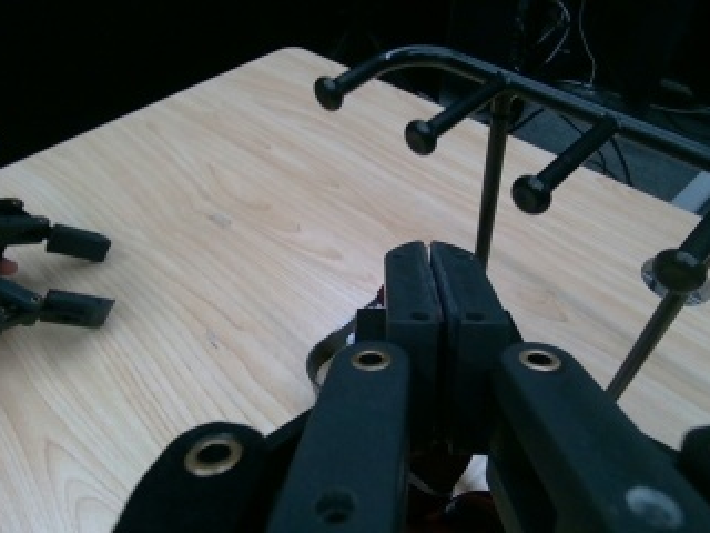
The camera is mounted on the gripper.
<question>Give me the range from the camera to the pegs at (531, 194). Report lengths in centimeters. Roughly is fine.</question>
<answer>14</answer>
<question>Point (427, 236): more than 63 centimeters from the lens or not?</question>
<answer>Nope.</answer>
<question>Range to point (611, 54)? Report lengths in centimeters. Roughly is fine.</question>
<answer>158</answer>
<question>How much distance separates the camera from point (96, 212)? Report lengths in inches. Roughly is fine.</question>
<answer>18</answer>
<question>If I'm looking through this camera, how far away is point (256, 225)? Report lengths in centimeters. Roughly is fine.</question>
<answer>42</answer>
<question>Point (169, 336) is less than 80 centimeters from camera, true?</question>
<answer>Yep.</answer>
